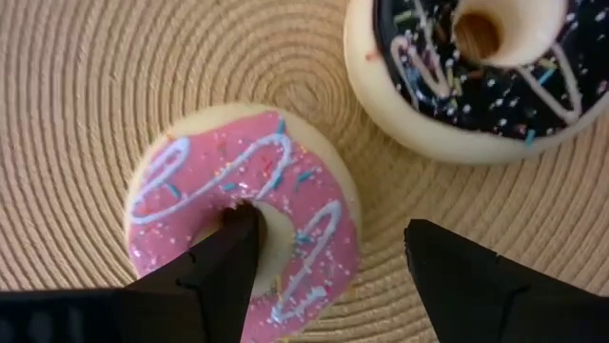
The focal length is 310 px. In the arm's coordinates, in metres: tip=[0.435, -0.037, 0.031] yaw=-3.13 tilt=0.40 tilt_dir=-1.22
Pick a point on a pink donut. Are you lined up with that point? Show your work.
Pink donut: at (246, 170)
Where the gripper would land: (335, 228)
Error right in the image ≈ -0.026 m
Error up in the image ≈ 0.019 m
Image right, in the arm's axes = (cos(yaw), sin(yaw)) = (cos(-3.13), sin(-3.13)) = (-1.000, -0.012)
Image up, in the arm's axes = (-sin(yaw), cos(yaw)) = (0.012, -1.000)
Move = error right × image right + error up × image up = -0.026 × (-1.000, -0.012) + 0.019 × (0.012, -1.000) = (0.026, -0.019) m
Goal = tip + move = (0.435, -0.037) + (0.026, -0.019) = (0.461, -0.056) m
Length of the move = √(0.026² + (-0.019)²) = 0.032 m
Lined up (within 0.02 m)? 0.032 ≥ 0.02, so no
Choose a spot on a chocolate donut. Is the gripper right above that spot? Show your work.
Chocolate donut: at (476, 70)
Where the gripper would land: (335, 228)
Error right in the image ≈ 0.041 m
Error up in the image ≈ 0.047 m
Image right, in the arm's axes = (cos(yaw), sin(yaw)) = (cos(-3.13), sin(-3.13)) = (-1.000, -0.012)
Image up, in the arm's axes = (-sin(yaw), cos(yaw)) = (0.012, -1.000)
Move = error right × image right + error up × image up = 0.041 × (-1.000, -0.012) + 0.047 × (0.012, -1.000) = (-0.040, -0.047) m
Goal = tip + move = (0.435, -0.037) + (-0.040, -0.047) = (0.395, -0.084) m
Length of the move = √((-0.040)² + (-0.047)²) = 0.062 m
Lined up (within 0.02 m)? 0.062 ≥ 0.02, so no
